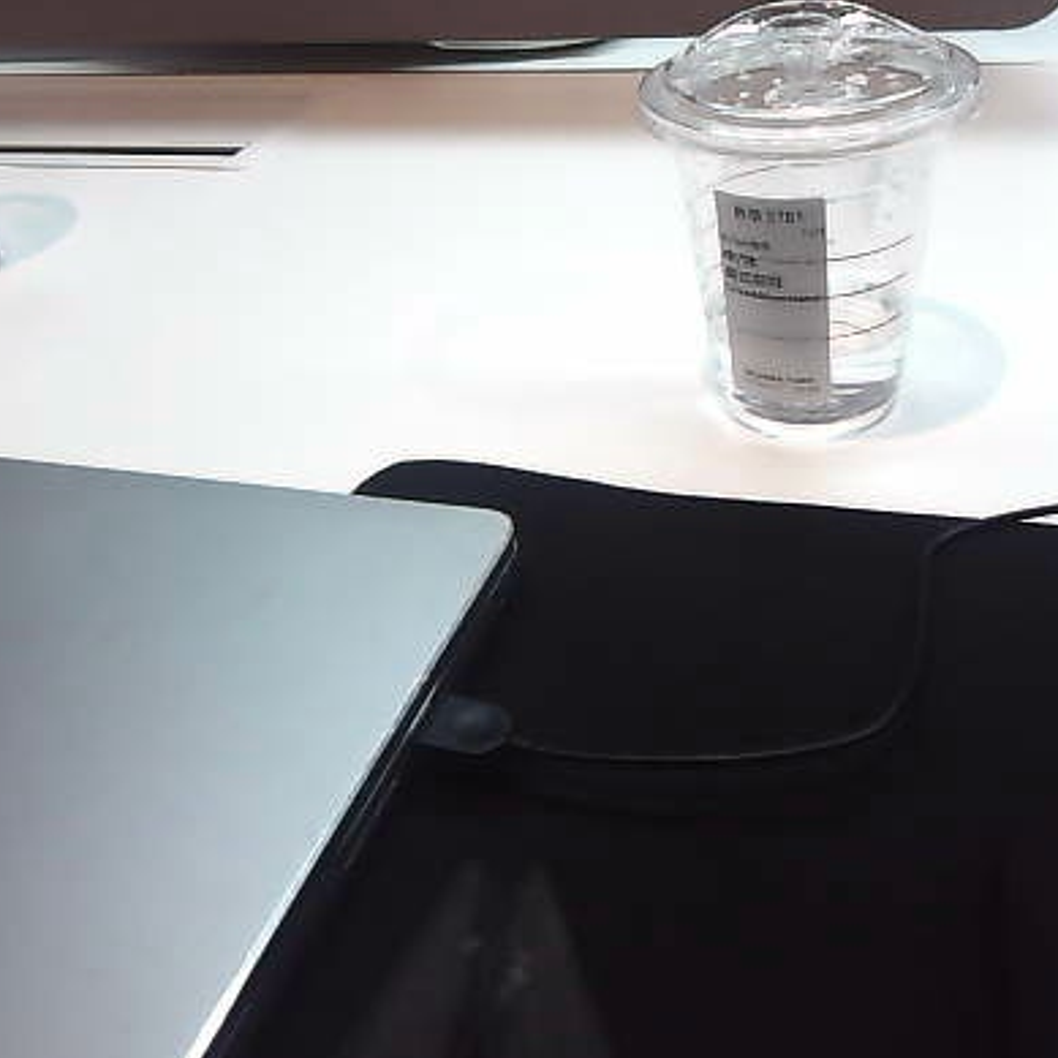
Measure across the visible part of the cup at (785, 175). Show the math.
Physical size ≈ 12.6 cm
Edge pixels: (724, 405), (833, 0)
Apparent size = √((833 − 724)² + (405 − 0)²) = 419 px
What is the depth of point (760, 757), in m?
0.271
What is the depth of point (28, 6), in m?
0.753
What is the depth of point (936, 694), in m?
0.284
